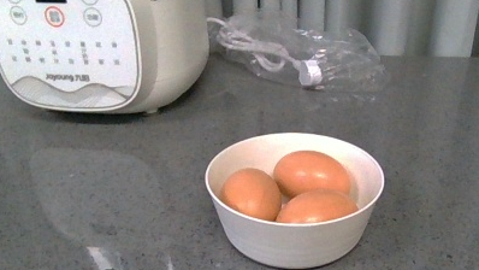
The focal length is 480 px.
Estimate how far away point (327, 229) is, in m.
0.28
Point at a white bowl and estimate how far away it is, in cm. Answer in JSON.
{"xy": [278, 245], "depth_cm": 28.6}
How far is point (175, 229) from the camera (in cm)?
34.6
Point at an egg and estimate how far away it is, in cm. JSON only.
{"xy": [249, 191], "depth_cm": 31.4}
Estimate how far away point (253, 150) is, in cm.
36.0
